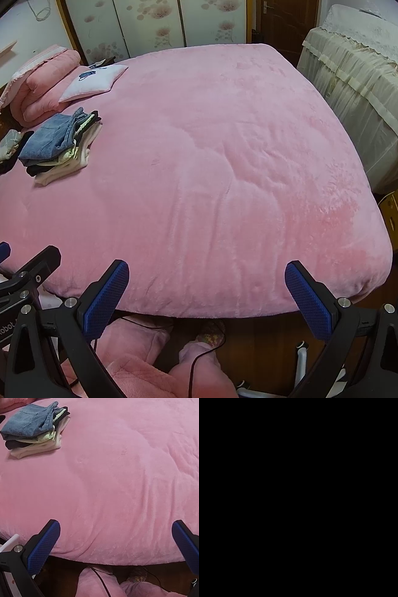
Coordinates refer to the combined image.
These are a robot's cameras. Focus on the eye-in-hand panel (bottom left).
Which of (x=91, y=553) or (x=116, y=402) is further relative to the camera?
(x=116, y=402)

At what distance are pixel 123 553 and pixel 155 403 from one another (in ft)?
3.100

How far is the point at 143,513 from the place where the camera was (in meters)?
0.429

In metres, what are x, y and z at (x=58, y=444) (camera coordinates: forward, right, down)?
(0.585, -0.207, -0.247)

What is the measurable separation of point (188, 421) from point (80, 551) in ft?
3.041

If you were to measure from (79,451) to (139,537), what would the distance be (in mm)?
443

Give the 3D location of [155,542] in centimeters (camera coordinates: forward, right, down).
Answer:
(38.5, 17.2, 15.0)

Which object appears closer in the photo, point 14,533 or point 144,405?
point 14,533

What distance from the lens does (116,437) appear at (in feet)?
1.941

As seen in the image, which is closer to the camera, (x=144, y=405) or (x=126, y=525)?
(x=126, y=525)

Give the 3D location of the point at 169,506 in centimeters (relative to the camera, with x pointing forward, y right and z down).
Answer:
(42.4, 24.4, 3.9)

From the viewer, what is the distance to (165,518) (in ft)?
1.348

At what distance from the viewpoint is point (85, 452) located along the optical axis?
1.874 ft

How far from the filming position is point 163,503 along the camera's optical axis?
0.432m

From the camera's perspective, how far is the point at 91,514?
45.9cm

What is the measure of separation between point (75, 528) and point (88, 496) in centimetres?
12.6

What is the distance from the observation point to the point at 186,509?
0.408 metres

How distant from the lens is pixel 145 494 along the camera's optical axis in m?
0.457

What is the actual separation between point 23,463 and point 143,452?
0.592 meters

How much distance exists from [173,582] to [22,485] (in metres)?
1.257

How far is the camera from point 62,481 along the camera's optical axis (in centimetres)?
52.8
